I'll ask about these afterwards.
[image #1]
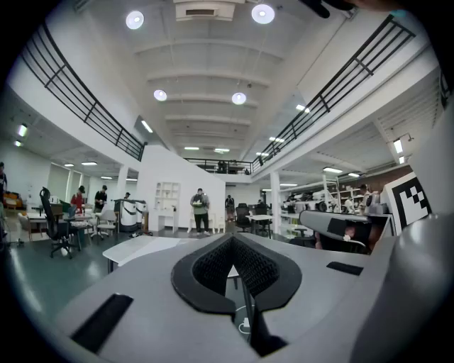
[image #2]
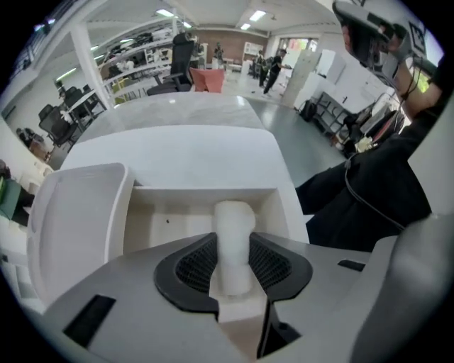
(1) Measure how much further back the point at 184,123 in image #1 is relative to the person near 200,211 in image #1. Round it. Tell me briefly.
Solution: My estimate is 2.4 m.
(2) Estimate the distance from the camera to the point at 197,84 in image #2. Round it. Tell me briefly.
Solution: I'd say 1.6 m.
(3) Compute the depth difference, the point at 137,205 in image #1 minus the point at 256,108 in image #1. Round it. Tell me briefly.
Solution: That's about -2.0 m.
